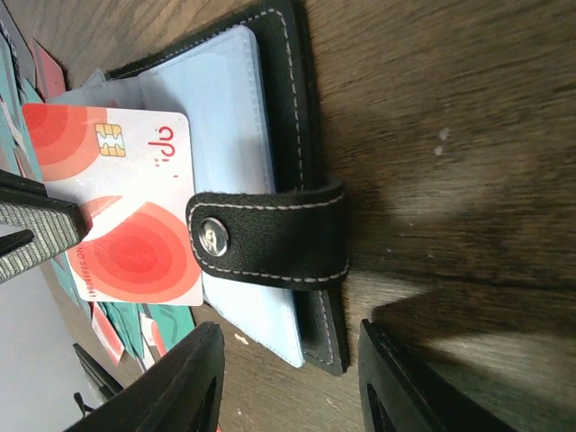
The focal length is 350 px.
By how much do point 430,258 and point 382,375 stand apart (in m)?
0.03

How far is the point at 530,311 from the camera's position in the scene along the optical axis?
0.07m

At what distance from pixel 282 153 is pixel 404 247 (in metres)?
0.04

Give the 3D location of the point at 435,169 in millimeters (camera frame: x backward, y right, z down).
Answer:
(-68, 29, -9)

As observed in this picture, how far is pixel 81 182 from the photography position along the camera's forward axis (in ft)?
0.41

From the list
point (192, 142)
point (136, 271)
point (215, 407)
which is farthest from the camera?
point (136, 271)

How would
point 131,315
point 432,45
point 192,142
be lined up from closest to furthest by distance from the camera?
point 432,45 < point 192,142 < point 131,315

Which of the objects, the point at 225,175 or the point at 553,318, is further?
the point at 225,175

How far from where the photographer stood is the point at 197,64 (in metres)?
0.10

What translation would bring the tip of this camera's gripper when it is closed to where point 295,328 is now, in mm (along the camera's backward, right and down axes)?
(-7, 1, -1)

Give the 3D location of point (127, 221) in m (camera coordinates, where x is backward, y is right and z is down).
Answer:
(-0.132, -0.060, 0.002)

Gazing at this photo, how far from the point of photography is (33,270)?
662mm

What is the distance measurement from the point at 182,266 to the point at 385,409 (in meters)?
0.09

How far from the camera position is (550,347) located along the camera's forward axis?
6.5cm

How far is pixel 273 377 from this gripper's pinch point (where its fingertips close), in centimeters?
6.1

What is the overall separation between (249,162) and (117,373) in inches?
17.33

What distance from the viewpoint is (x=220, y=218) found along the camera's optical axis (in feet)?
0.27

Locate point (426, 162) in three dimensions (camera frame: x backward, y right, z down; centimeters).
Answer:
(-6.9, 2.8, -1.1)

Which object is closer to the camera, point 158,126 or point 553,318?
point 553,318

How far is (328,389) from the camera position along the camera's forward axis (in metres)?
0.12

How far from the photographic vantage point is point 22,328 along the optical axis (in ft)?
2.13

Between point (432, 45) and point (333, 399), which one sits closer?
point (432, 45)

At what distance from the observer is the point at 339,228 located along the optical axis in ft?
0.25

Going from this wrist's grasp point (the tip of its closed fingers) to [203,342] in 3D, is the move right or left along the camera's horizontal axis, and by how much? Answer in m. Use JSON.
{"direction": "left", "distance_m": 0.020}

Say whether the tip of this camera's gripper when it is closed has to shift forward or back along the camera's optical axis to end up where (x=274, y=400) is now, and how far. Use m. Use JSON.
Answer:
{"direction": "forward", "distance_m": 0.057}

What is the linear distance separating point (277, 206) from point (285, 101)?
0.03 meters

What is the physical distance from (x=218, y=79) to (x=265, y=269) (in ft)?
0.17
